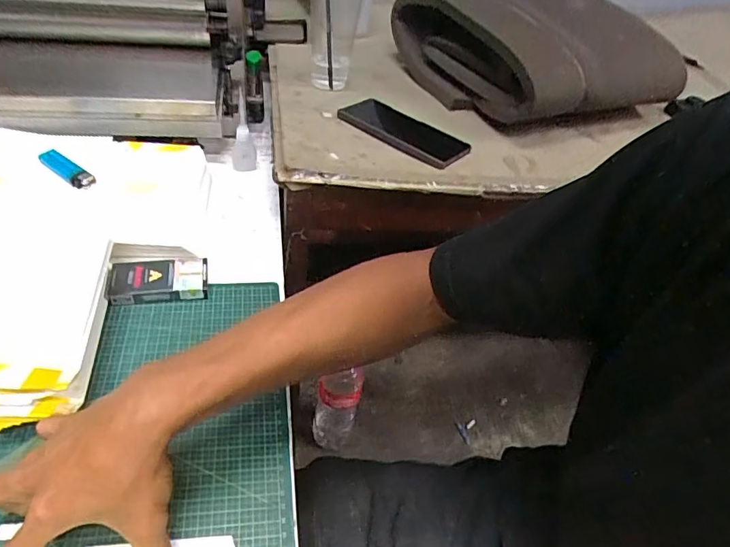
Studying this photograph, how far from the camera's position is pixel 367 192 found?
55.4cm

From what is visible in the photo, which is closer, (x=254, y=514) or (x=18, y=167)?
(x=254, y=514)

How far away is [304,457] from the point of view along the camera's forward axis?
110.0 centimetres

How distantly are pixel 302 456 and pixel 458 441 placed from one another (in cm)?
38.5

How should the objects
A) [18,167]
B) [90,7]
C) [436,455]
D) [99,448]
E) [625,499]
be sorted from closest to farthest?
[99,448], [625,499], [18,167], [90,7], [436,455]

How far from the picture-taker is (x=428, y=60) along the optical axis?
85.0 centimetres

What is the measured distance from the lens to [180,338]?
468 millimetres

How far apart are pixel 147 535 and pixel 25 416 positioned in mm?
156

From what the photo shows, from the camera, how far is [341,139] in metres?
0.606

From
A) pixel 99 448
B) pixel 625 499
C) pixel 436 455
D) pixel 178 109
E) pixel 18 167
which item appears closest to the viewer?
pixel 99 448

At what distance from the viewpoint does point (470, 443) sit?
3.792ft

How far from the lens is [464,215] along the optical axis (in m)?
0.627

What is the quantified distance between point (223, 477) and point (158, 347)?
149 millimetres

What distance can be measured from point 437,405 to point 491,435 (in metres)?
0.145

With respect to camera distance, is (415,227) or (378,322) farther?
(415,227)

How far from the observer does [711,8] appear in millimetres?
1166

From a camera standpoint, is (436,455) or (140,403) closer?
(140,403)

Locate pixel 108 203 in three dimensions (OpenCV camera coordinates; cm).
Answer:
(-31.4, -8.6, 57.5)

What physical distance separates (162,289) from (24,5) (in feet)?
2.523

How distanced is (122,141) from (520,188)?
1.711 feet

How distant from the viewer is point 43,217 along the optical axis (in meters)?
0.553

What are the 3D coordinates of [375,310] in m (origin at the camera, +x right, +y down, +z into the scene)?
(0.008, 0.028, 0.375)

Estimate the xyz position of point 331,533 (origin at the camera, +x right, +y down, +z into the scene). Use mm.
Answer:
(-31, 240, 449)
